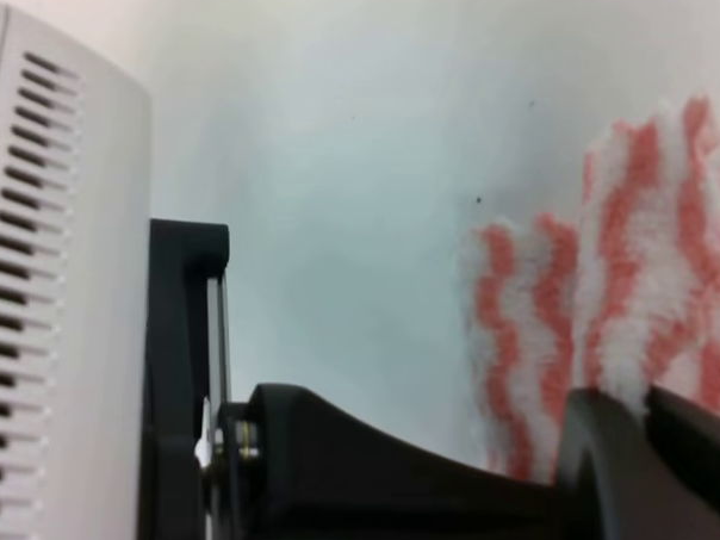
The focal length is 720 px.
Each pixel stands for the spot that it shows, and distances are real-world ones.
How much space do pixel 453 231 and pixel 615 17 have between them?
61mm

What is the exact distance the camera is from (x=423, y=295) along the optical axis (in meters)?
0.189

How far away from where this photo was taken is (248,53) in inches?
8.78

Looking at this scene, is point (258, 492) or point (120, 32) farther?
point (120, 32)

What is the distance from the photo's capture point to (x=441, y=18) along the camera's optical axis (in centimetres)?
19.2

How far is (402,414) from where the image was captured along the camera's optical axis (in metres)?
0.189

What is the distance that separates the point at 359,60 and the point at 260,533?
147 millimetres

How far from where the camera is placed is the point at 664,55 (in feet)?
0.540

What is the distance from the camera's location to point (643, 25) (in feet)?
0.549

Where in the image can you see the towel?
(638,280)

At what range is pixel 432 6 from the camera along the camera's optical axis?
194mm

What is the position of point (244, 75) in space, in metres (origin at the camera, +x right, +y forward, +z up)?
(-0.035, 0.222, 0.059)

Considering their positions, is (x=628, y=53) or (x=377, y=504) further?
(x=628, y=53)

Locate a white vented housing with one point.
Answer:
(44, 280)

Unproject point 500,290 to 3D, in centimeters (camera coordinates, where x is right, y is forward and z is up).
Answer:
(2.9, 15.3, -0.4)

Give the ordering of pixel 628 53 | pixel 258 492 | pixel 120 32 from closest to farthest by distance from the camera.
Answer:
pixel 258 492
pixel 628 53
pixel 120 32

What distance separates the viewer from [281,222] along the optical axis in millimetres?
212

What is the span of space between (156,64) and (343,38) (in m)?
0.072
